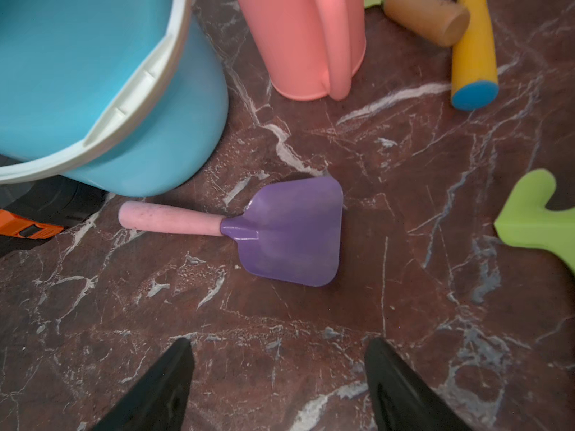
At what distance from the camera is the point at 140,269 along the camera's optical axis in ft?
0.772

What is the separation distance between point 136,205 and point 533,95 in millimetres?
319

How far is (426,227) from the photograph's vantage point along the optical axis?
0.558 ft

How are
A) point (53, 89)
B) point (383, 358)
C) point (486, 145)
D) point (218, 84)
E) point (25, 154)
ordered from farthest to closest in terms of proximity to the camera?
1. point (218, 84)
2. point (486, 145)
3. point (25, 154)
4. point (53, 89)
5. point (383, 358)

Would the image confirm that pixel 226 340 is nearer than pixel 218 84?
Yes

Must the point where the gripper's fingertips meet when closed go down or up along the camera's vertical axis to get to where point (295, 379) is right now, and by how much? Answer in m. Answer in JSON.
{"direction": "down", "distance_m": 0.055}

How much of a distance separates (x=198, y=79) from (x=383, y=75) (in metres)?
0.157

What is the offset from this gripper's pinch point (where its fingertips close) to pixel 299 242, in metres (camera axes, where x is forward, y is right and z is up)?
(0.083, 0.012, 0.031)

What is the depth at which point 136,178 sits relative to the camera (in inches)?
7.96

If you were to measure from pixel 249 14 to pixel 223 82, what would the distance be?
0.074 meters

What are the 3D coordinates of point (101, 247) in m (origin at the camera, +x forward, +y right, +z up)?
(0.260, -0.206, -0.033)

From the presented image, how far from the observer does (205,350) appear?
192mm

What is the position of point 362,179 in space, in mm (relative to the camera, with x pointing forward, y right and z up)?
(193, 59, 27)

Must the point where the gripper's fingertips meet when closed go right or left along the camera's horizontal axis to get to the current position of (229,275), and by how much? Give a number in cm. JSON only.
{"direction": "left", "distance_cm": 4.6}

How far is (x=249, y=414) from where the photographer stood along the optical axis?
16.9 cm

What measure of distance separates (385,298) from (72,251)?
13.21 inches

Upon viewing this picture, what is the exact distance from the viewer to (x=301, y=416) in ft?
0.523

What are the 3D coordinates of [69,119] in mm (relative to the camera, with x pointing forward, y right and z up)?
(135, -127, 52)

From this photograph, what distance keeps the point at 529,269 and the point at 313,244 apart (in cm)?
12.5

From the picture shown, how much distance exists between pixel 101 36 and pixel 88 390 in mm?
266

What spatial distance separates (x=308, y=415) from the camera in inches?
6.25

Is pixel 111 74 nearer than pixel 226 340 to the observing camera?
Yes

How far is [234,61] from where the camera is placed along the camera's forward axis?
0.281 metres

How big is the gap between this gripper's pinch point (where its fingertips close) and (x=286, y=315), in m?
0.087

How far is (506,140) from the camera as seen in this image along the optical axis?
171 mm

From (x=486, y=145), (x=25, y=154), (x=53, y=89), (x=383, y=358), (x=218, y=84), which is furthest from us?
(x=218, y=84)

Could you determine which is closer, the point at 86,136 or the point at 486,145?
the point at 86,136
